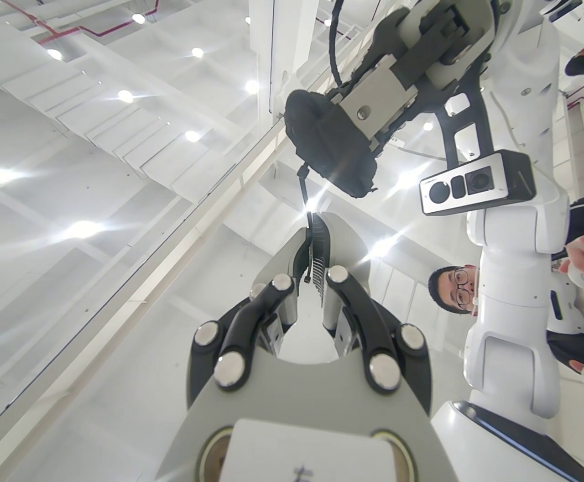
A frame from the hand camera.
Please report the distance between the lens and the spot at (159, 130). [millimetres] 4138 millimetres.
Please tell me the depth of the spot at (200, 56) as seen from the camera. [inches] 176.0 inches.
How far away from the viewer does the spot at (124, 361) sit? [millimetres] 3668 millimetres.
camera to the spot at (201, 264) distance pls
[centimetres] 455.4 centimetres.
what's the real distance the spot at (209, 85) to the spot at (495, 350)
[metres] 5.986 metres.
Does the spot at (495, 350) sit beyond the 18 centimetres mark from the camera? Yes.
